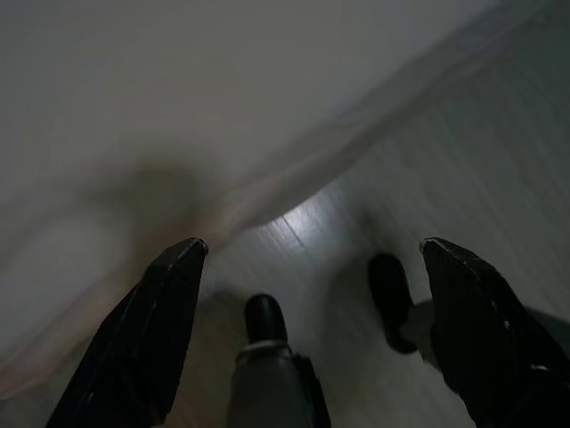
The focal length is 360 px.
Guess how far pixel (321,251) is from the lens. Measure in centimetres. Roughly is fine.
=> 69 cm.
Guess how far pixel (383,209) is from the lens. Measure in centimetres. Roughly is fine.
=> 71 cm.
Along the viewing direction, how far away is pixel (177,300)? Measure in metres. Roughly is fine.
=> 0.09 m.
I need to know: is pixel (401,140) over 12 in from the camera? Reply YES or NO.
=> YES.
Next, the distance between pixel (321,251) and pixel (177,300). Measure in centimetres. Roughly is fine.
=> 61 cm.
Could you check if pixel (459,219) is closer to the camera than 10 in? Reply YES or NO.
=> NO.
